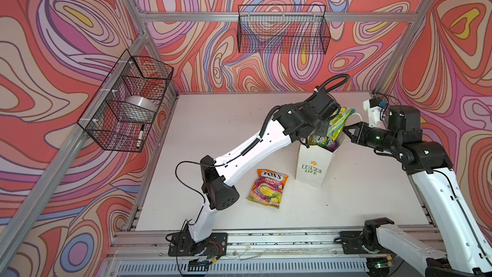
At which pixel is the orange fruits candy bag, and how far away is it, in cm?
(267, 186), 84.8 cm
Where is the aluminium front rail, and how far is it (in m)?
(123, 245), 0.756 m
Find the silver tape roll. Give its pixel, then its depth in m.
(142, 101), 0.754 m
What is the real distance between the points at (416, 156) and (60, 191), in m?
0.89
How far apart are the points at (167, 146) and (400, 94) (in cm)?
120.1
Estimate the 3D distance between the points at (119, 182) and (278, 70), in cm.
88.3
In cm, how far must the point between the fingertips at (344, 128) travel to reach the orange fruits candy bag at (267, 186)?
37.9
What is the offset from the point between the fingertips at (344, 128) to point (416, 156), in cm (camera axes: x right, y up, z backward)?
6.2, -4.1, 25.4
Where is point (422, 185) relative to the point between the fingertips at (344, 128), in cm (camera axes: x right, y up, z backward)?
7.3, -10.4, 25.5
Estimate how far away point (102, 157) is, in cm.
72.5
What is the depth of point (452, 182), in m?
0.43
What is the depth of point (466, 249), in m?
0.38
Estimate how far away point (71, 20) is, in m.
0.61
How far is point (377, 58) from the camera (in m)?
1.12
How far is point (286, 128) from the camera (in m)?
0.48
